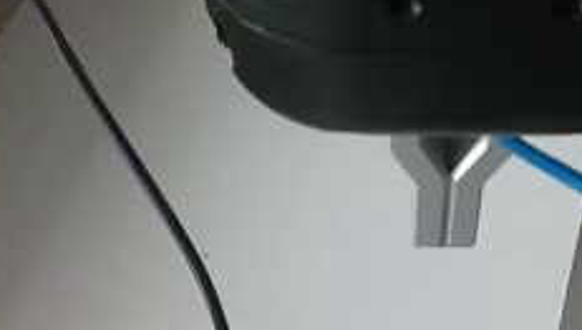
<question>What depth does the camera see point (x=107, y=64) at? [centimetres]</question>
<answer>205.7cm, roughly.</answer>
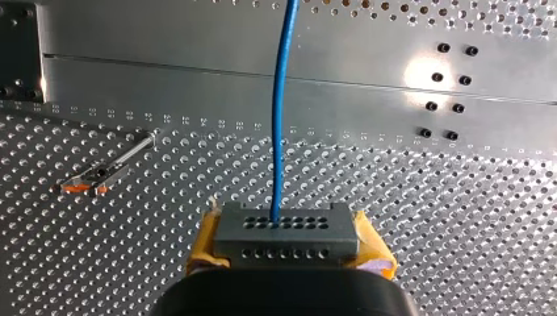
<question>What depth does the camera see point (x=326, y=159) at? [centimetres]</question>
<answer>45.0cm, roughly.</answer>
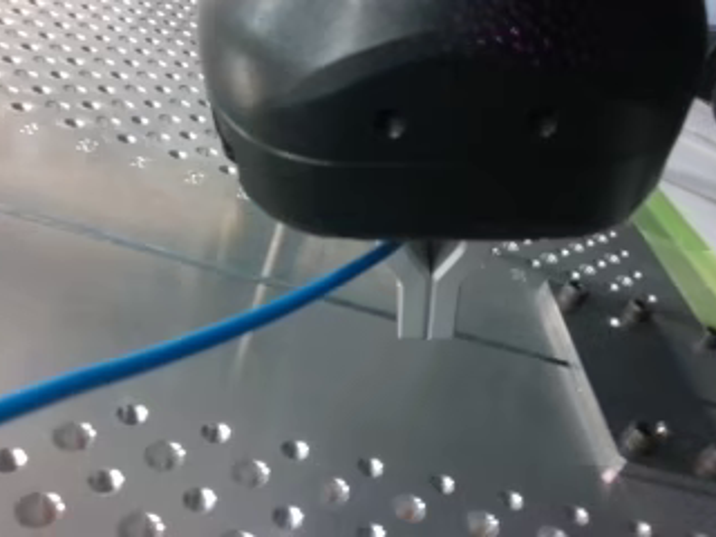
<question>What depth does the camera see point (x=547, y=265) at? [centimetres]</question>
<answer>30.8cm, roughly.</answer>
